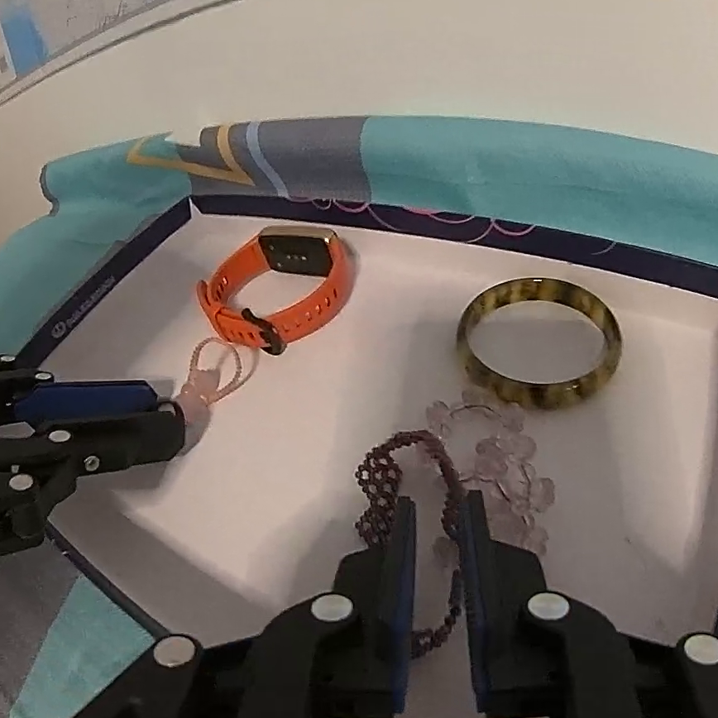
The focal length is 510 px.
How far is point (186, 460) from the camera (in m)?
0.17
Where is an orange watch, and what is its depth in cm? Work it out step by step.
Location: (290, 249)
Edges: (219, 335), (340, 241)
Size in pixels = sqrt((340 - 219)^2 + (335 - 241)^2) = 153 px
Real size: about 6.6 cm
Depth = focal length * real size / size in pixels = 510 * 6.6 / 153 = 22.0 cm
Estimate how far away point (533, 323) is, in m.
0.20
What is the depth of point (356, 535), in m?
0.15
